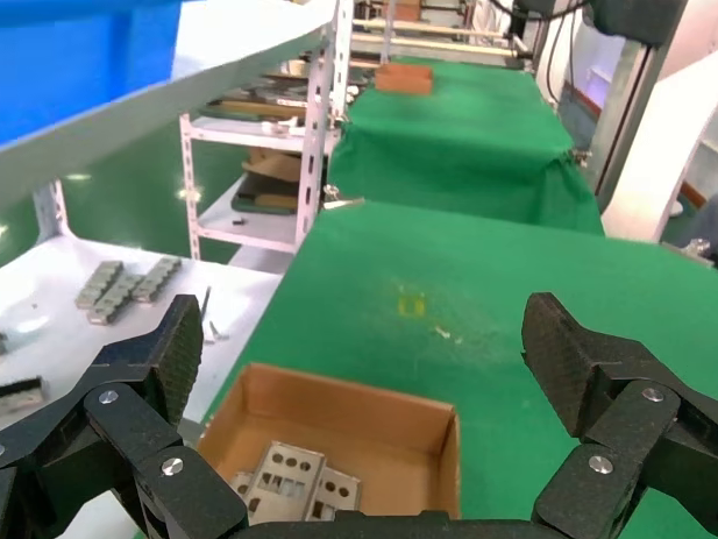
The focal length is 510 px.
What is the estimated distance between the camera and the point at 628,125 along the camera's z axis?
1.673 metres

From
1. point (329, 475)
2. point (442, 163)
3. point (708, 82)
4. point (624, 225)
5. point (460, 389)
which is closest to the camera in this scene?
point (329, 475)

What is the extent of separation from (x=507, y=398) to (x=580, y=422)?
40.1 centimetres

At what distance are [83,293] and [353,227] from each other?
1.336ft

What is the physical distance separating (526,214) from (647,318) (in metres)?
0.724

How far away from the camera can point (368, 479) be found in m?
0.405

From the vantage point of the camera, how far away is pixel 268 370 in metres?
0.425

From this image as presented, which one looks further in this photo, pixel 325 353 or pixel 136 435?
pixel 325 353

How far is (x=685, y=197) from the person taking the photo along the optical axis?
3.317 meters

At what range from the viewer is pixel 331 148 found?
4.605ft

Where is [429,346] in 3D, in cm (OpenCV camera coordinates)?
(7.7, 8.5, 56.1)

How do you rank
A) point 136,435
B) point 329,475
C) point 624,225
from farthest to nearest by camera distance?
point 624,225, point 329,475, point 136,435

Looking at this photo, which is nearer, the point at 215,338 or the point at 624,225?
the point at 215,338

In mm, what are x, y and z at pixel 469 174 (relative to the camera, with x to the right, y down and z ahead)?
(281, -245, 1326)

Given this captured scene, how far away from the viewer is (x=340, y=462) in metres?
0.416

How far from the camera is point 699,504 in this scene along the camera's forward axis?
10.5cm

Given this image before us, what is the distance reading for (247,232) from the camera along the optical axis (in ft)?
5.193

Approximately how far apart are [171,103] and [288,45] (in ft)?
0.703

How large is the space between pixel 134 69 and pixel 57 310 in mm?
554

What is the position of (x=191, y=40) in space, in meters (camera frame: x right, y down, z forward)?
(-0.140, -0.190, 0.413)

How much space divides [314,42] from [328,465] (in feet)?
1.458

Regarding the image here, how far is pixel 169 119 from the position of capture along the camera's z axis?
0.299 m

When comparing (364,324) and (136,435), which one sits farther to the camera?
(364,324)
